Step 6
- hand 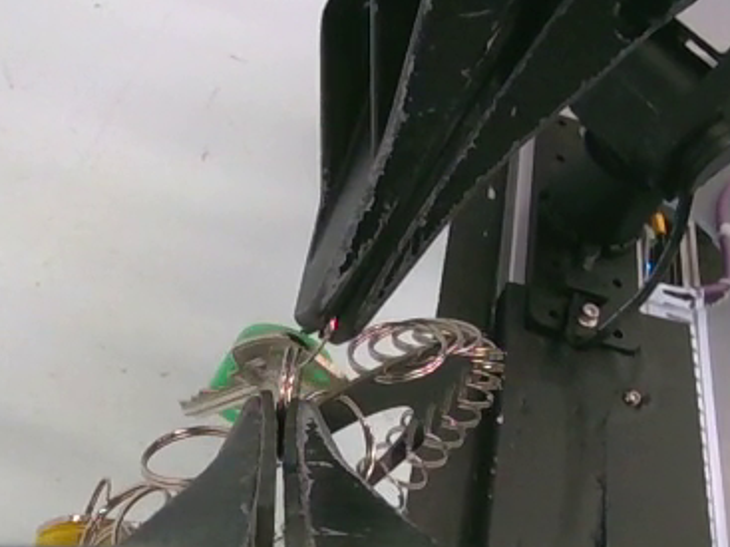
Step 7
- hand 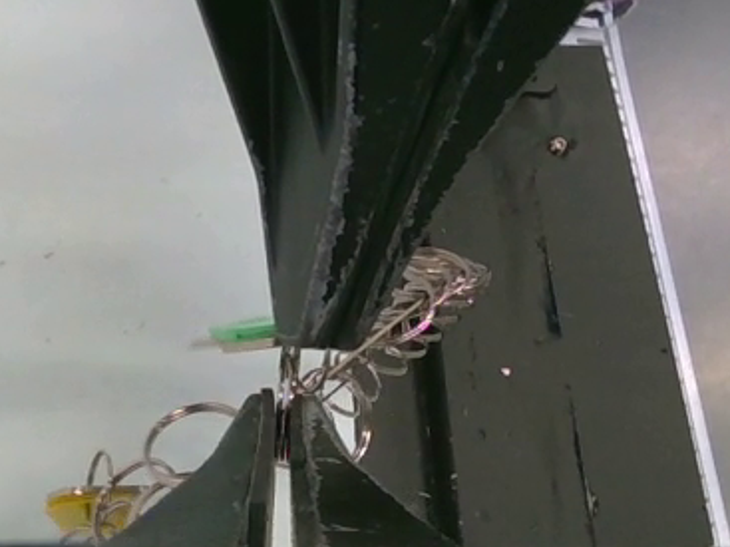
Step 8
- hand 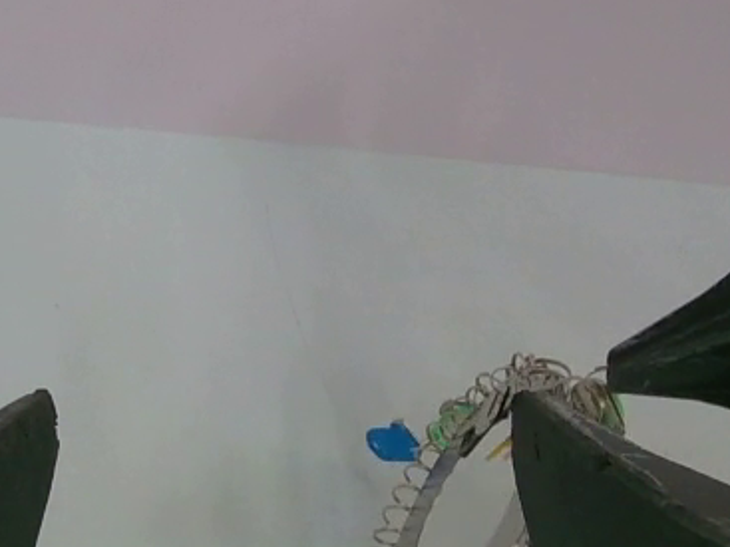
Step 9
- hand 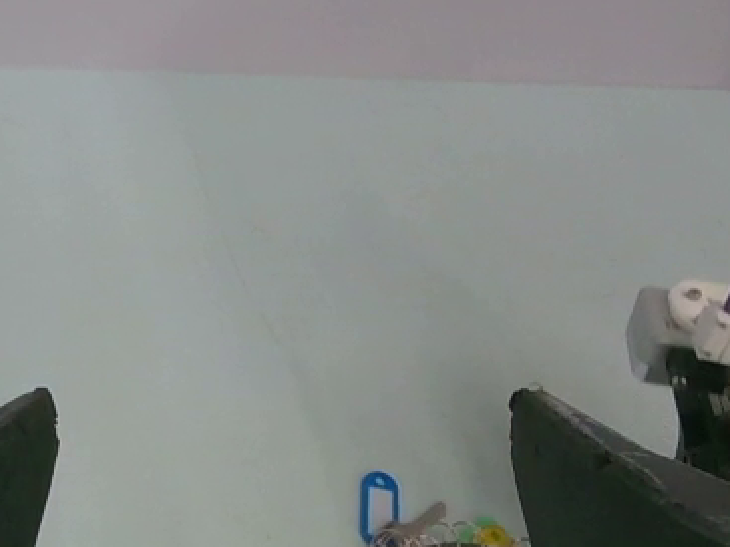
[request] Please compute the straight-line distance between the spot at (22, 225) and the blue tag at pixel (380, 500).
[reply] approx 29.9 cm
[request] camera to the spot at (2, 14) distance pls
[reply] The camera is 62.7 cm from the spot at (2, 14).
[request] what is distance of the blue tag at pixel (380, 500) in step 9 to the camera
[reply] 43.9 cm from the camera.
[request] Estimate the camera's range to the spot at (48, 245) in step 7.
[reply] I'd estimate 33.8 cm.
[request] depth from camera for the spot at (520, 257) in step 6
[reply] The camera is 49.8 cm from the spot at (520, 257) in step 6.
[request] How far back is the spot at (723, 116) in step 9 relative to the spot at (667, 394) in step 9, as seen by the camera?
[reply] Approximately 36.7 cm.
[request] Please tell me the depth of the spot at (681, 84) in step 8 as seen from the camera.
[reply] About 85.2 cm from the camera.
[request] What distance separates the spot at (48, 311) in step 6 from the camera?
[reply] Depth: 39.7 cm.
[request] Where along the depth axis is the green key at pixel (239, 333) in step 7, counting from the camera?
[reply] 34.3 cm from the camera.
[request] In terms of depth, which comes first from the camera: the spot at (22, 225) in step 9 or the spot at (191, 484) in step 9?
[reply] The spot at (191, 484) in step 9 is closest.
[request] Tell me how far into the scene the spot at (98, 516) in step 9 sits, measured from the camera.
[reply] It's 38.1 cm away.
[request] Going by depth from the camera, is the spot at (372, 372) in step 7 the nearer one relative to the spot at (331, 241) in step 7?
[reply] No.
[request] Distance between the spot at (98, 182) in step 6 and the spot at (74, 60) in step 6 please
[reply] Estimated: 11.6 cm.
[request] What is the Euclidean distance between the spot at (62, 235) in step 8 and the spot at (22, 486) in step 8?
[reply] About 47.9 cm.
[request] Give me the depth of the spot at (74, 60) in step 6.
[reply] About 52.4 cm from the camera.
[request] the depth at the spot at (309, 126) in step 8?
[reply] Roughly 77.7 cm.
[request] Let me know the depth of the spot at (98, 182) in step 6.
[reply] The depth is 46.1 cm.
